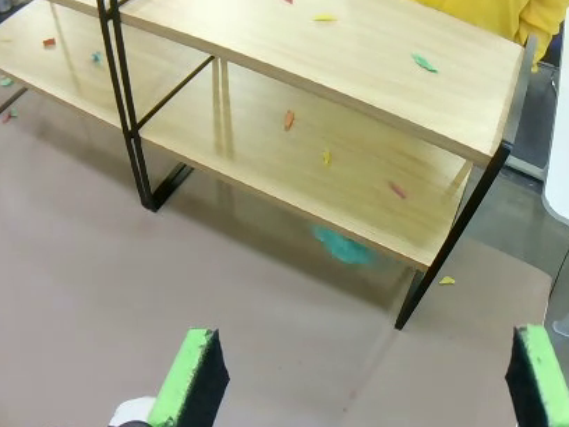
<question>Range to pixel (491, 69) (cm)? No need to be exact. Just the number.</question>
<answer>46</answer>
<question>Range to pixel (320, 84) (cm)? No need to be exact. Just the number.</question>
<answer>42</answer>
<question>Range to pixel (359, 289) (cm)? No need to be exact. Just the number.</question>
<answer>67</answer>
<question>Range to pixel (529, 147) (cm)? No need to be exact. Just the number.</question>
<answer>177</answer>
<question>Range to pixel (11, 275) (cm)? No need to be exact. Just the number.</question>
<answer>66</answer>
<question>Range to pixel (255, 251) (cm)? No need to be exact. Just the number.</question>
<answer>70</answer>
